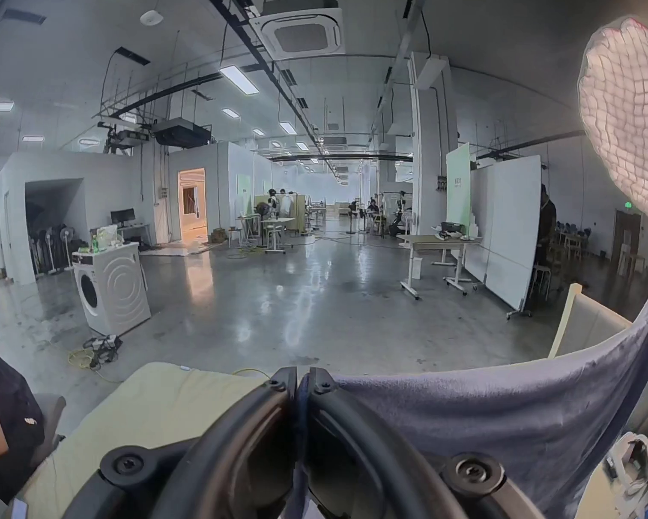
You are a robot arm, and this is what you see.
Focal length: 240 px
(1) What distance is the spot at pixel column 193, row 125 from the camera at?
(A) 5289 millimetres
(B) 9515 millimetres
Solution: A
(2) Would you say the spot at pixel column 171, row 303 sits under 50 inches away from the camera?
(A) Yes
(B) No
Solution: B
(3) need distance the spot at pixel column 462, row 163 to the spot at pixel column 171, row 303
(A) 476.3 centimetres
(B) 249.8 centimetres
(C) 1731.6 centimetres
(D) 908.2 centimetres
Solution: A
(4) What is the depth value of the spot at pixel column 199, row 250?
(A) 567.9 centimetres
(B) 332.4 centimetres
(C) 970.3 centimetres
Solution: A
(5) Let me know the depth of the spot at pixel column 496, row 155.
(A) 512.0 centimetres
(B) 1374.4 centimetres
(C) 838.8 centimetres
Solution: A
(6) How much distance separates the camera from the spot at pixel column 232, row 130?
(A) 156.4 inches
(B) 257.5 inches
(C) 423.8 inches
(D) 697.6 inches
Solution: B
